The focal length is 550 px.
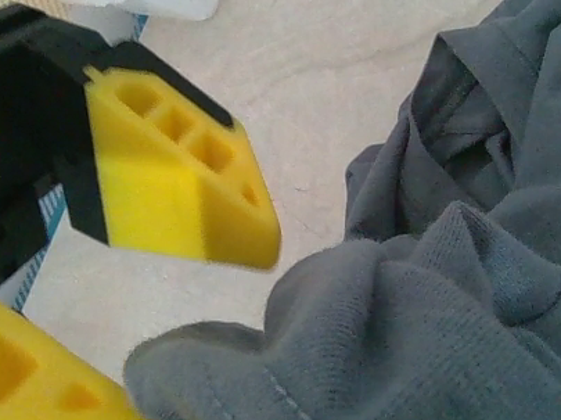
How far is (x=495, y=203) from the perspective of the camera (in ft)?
0.966

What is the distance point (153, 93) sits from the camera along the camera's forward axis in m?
0.141

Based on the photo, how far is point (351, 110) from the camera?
41.0cm

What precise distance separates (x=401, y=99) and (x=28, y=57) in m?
0.288

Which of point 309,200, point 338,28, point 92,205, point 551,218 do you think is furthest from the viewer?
point 338,28

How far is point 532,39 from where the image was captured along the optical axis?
28.0 centimetres

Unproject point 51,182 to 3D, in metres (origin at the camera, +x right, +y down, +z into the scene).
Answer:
(-0.069, -0.008, 0.165)

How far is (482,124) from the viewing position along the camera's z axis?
1.004 ft

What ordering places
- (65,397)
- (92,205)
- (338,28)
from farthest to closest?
1. (338,28)
2. (92,205)
3. (65,397)

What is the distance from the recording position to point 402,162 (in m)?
0.324

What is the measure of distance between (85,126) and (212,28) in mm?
478

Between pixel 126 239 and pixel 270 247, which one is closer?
pixel 270 247

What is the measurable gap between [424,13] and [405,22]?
16 millimetres

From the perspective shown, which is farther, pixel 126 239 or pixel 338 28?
pixel 338 28

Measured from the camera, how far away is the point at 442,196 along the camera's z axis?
1.006 feet

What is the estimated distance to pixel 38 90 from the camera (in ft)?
0.467

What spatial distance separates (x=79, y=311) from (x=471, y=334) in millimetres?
578

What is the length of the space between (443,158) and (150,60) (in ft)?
0.696

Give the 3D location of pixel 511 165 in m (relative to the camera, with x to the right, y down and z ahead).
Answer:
(0.125, -0.024, 0.291)

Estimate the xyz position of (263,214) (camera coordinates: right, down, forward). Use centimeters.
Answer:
(-0.4, 0.1, 13.3)

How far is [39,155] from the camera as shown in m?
0.157

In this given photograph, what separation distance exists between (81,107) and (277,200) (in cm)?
30.0

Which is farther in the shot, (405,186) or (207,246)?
(405,186)
